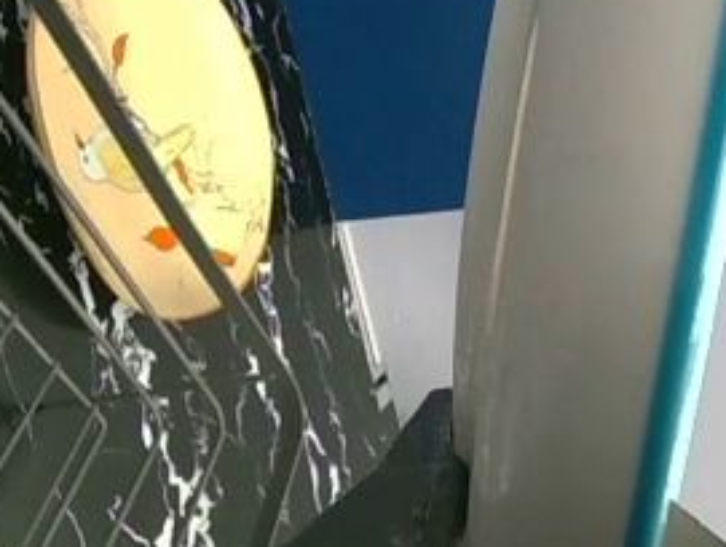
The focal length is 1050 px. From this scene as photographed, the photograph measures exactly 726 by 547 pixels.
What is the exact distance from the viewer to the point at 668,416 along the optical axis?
6.2cm

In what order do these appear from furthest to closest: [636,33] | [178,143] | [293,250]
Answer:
[293,250] > [178,143] > [636,33]

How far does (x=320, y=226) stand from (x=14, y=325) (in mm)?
310

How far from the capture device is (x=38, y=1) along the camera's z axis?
36.4cm

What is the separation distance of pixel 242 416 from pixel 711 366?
38.5cm

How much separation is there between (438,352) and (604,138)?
0.83 metres

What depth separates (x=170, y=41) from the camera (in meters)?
0.60

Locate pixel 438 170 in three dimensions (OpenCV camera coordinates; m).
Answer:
(0.056, -0.075, 0.762)

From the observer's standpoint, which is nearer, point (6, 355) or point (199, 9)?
point (6, 355)

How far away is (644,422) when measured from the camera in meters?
0.06

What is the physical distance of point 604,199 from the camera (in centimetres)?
5.9

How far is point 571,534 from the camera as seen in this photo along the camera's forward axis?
0.07 m

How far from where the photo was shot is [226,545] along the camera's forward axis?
0.62 meters

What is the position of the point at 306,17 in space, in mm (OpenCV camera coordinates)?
(-38, -183, 763)

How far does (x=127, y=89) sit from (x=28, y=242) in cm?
12.1

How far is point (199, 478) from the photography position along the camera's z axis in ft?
1.99

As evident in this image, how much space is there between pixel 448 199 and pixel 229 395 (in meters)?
0.23

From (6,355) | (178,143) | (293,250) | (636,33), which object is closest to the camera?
(636,33)

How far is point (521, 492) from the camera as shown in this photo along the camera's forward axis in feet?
0.22

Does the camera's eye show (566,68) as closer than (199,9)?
Yes

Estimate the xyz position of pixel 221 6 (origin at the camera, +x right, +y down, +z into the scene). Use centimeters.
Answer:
(-8.0, -15.6, 63.2)

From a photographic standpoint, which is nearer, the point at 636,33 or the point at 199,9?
the point at 636,33
